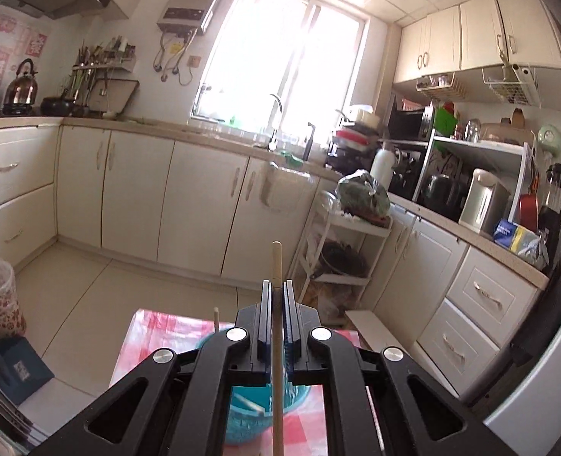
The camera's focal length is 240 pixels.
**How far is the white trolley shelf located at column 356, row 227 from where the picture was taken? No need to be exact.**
Close to 101 cm.

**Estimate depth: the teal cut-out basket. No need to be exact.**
That's 18 cm.

